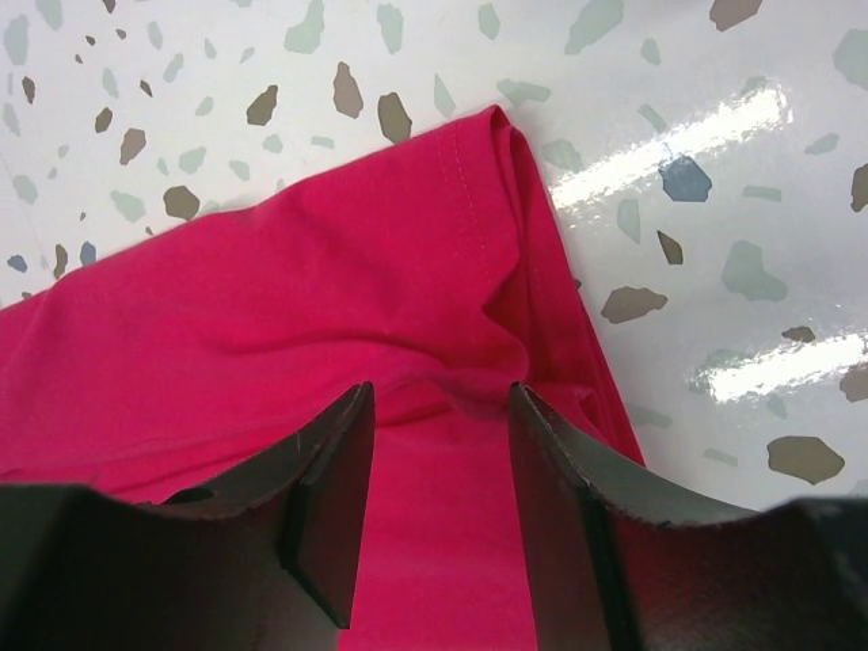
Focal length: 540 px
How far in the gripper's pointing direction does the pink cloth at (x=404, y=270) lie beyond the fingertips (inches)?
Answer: About 2.4 inches.
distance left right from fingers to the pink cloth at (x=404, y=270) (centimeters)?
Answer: Best guess: 1.3 centimeters to the left.
